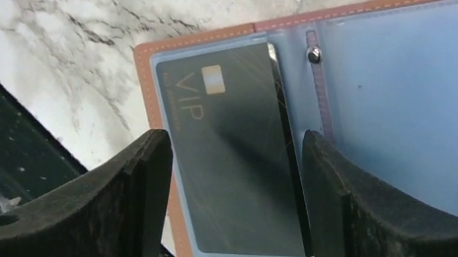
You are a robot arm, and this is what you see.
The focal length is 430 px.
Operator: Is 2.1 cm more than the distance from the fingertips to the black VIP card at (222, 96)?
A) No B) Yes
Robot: A) No
